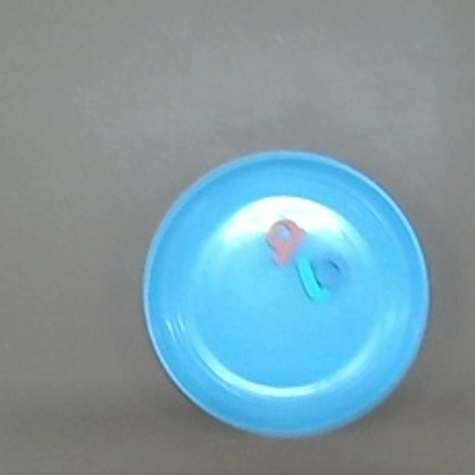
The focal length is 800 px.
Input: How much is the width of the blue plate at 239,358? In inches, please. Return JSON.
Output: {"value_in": 7.9}
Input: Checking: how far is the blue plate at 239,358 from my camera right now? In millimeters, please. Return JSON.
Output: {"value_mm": 573}
